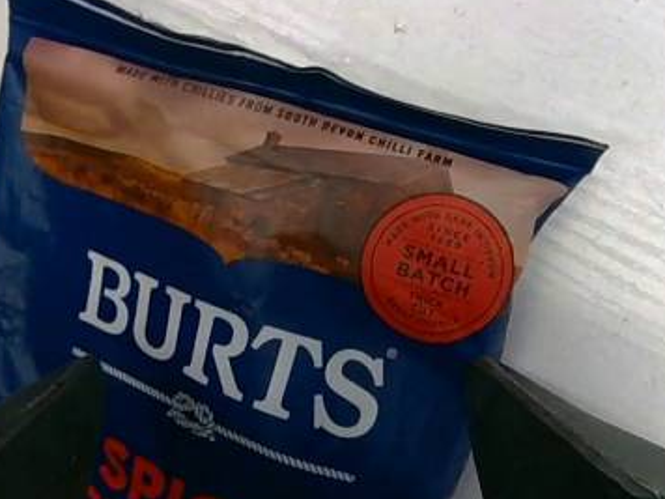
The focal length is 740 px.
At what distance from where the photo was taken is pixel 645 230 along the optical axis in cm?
15.9

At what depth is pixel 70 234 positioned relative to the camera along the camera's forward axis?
0.167 m

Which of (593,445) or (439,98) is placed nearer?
(593,445)

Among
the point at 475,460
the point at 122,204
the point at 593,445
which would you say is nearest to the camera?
the point at 593,445

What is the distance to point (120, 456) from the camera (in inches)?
6.55

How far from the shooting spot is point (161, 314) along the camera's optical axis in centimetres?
16.0

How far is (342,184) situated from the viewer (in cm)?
15.1

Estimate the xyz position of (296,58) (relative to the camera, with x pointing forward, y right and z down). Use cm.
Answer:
(17.3, -0.9, -4.4)

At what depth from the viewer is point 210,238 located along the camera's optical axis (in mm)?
155

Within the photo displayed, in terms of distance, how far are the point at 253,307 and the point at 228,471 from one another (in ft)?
0.122

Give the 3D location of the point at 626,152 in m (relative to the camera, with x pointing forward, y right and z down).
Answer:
(0.160, 0.062, -0.020)

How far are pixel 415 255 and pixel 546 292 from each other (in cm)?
3.5

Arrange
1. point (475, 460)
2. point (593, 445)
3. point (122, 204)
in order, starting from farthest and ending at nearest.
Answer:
1. point (122, 204)
2. point (475, 460)
3. point (593, 445)

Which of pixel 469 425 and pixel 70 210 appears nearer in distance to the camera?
pixel 469 425

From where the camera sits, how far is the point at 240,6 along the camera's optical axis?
17.7 cm

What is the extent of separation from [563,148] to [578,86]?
0.017 m

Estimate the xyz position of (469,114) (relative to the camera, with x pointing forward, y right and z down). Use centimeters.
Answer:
(16.6, 3.0, -3.0)

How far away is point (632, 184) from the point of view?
159mm

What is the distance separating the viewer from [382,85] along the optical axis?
6.68 inches

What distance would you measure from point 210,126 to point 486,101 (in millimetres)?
61

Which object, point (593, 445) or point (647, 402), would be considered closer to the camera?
point (593, 445)

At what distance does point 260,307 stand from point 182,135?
4.1cm

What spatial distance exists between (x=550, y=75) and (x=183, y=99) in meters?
0.079
